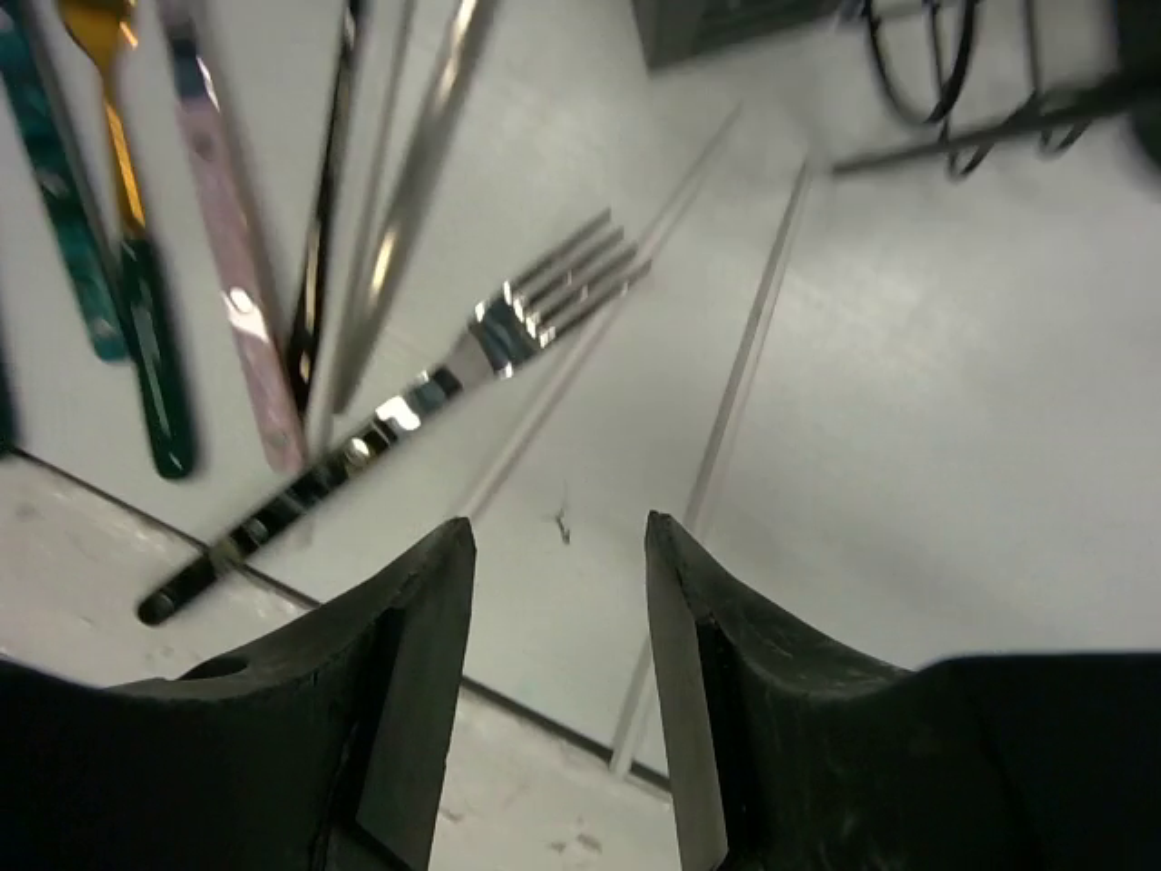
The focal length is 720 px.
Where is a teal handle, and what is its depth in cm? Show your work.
Position in the image: (151, 327)
Endpoints: (129, 238), (180, 478)
Span in pixels = sqrt((180 - 129)**2 + (478 - 238)**2) = 245 px
Physical span ~ 7.9 cm
Distance = focal length * physical span / span in pixels = 720 * 7.9 / 245 = 23.2 cm
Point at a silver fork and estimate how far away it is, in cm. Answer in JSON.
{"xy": [537, 307], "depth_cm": 23.7}
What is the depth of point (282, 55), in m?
0.218
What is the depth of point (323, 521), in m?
0.256
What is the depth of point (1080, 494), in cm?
25.5
